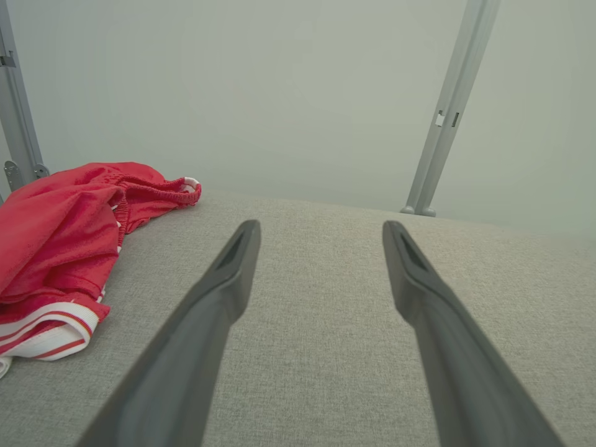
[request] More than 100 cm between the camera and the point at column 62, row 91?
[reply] no
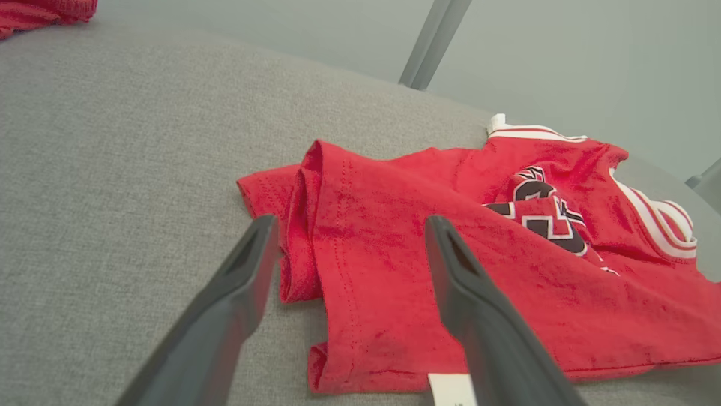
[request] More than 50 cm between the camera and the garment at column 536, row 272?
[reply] no
